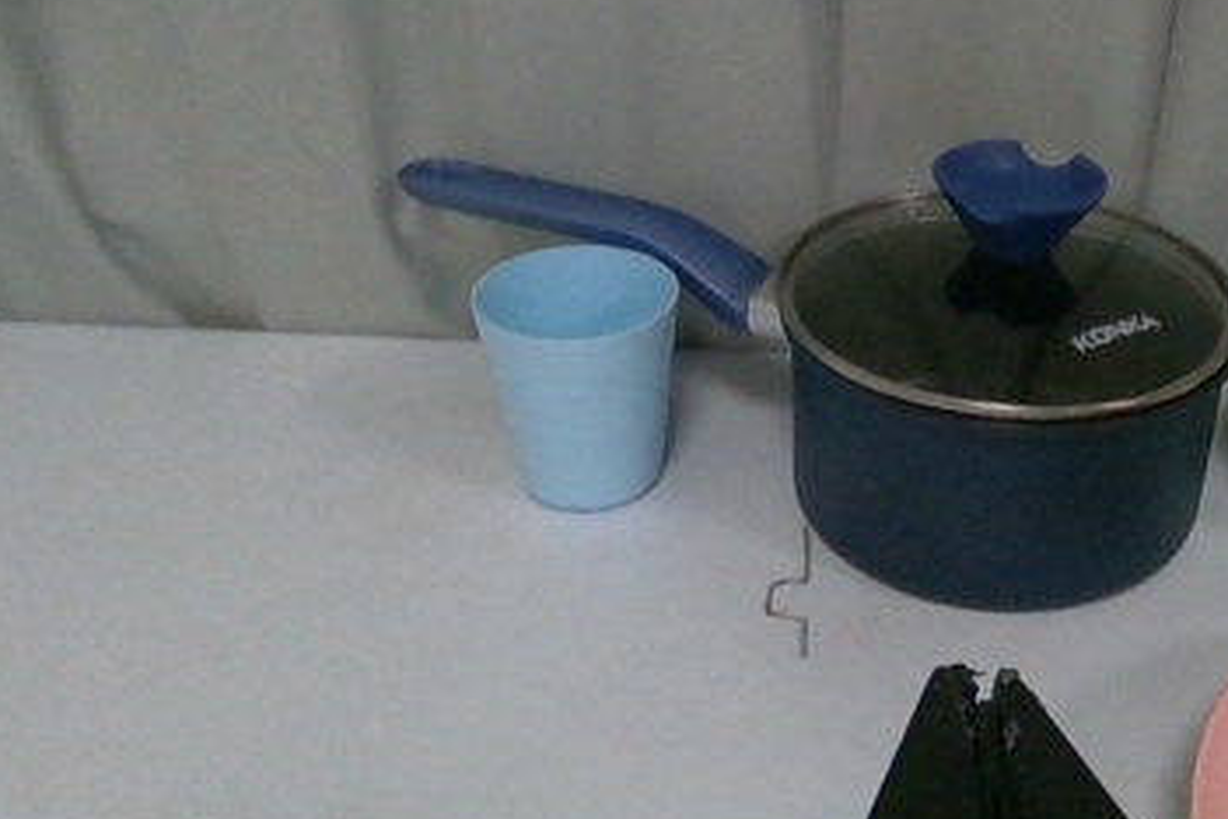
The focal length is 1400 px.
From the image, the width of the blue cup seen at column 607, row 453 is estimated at 0.064m.
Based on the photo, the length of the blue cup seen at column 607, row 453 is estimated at 0.103m.
